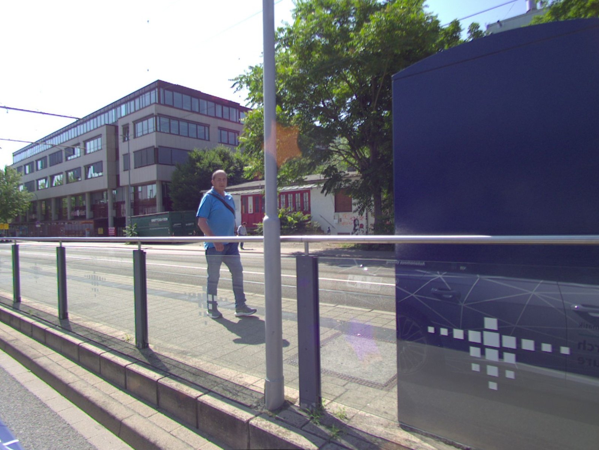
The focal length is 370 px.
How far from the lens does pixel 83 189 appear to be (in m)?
53.3

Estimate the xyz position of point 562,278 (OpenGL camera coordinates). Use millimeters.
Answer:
(5298, -1047, -7900)

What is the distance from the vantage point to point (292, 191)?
92.1ft

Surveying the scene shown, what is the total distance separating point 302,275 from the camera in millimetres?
9191

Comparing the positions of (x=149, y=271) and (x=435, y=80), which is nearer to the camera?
(x=435, y=80)

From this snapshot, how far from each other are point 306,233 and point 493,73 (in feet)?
4.00

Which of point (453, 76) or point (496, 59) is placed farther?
point (453, 76)

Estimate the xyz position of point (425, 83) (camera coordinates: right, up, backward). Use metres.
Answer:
(0.64, 0.71, -1.96)

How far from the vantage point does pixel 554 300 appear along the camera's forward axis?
5.77 meters

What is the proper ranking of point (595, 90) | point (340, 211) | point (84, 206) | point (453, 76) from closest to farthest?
1. point (595, 90)
2. point (453, 76)
3. point (340, 211)
4. point (84, 206)

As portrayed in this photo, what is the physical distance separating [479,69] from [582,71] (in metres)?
0.38

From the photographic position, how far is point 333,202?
2589 centimetres

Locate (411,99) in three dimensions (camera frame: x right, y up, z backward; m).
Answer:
(0.58, 0.63, -1.98)

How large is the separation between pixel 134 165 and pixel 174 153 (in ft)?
17.5

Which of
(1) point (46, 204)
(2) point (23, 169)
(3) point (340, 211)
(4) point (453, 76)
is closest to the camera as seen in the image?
(4) point (453, 76)

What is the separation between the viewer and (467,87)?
1832 millimetres

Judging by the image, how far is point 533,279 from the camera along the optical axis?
7.84 m

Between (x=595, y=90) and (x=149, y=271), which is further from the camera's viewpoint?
(x=149, y=271)

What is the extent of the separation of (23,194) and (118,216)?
82.3 ft

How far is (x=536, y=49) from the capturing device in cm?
167

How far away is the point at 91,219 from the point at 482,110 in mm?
61254

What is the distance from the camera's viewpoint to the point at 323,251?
730 inches

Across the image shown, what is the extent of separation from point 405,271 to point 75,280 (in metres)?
7.82
